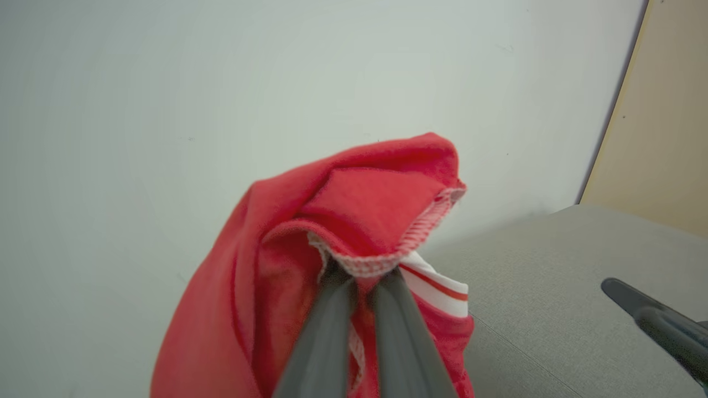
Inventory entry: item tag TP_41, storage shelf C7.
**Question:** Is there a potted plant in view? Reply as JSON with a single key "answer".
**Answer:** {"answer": "no"}

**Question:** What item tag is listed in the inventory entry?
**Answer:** The item tag listed is TP_41.

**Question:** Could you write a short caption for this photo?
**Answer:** A gripper holds up a piece of red fabric with white trim in front of a pale wall.

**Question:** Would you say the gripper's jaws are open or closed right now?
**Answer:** Closed on the fabric

**Question:** How far are the spot at 152,124 and the point located at 553,309 from each other, in centimeters? Format: JSON
**Answer:** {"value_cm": 72.2}

